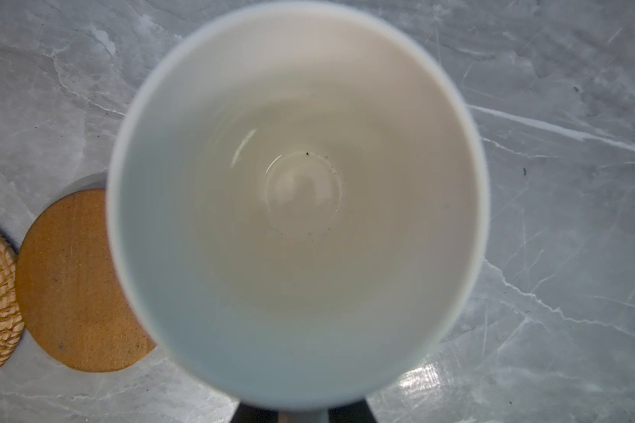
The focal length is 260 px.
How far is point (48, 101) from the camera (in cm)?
18.0
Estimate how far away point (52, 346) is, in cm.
16.6
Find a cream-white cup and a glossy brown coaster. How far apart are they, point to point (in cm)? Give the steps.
Cream-white cup: at (301, 360), depth ≈ 6.5 cm
Glossy brown coaster: at (82, 323), depth ≈ 16.6 cm
Difference in the image plane ≈ 15.1 cm
Depth difference = 16.6 - 6.5 = 10.1 cm
Total distance = sqrt(difference in the image plane^2 + depth difference^2) = sqrt(15.1^2 + 10.1^2) = 18.2 cm
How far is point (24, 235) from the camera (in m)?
0.18
